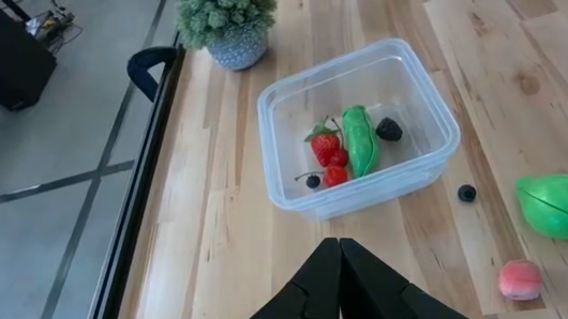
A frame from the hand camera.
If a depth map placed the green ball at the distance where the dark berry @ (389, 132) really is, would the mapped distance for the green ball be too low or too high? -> too high
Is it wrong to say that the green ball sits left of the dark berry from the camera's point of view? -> yes
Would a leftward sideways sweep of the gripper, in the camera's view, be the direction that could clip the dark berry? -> no
